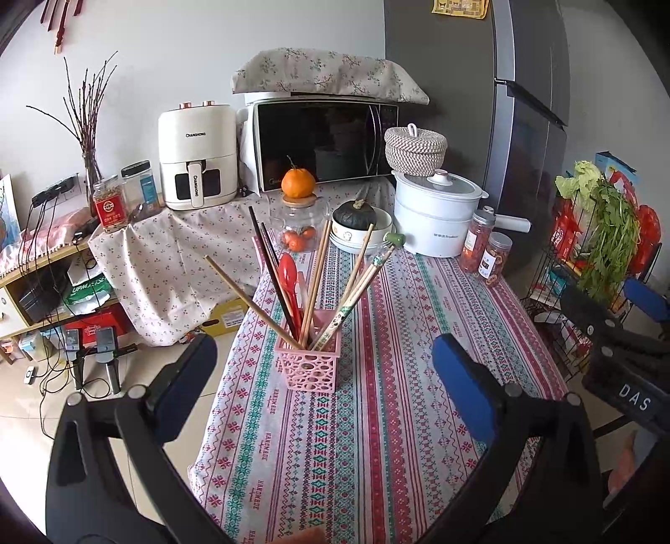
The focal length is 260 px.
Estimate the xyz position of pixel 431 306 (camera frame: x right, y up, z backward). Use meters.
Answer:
(0.215, -0.086, -0.477)

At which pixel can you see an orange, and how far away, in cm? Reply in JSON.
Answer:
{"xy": [297, 182], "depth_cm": 56.8}

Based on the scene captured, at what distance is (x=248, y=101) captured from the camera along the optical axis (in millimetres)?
679

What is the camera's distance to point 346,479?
223mm

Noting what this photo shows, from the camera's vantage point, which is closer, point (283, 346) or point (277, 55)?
point (283, 346)

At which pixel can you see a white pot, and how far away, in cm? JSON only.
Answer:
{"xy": [436, 217], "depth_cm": 53.9}

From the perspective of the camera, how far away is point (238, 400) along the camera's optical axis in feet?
1.034

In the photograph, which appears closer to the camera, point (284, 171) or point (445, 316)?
point (445, 316)

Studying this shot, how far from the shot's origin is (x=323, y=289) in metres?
0.522

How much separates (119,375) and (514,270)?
5.610 feet

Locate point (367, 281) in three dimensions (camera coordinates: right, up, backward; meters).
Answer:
(0.047, -0.020, -0.277)

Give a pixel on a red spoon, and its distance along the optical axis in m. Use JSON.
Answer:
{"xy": [288, 272], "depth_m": 0.309}

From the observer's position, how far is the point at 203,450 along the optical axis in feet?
0.782

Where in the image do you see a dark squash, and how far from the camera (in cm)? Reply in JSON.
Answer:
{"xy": [358, 215], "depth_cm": 59.3}

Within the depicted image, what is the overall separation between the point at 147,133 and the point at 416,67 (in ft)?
3.321

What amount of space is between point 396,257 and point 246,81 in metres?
0.546

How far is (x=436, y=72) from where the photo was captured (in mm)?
657

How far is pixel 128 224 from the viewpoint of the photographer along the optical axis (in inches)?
22.15

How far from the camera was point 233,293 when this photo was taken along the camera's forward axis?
0.743 meters

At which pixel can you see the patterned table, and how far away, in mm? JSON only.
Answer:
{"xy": [377, 419], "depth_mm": 295}

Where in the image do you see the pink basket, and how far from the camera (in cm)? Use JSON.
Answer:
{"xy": [310, 364], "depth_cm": 30.3}

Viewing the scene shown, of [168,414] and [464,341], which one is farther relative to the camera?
[464,341]

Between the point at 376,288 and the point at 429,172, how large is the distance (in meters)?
0.334
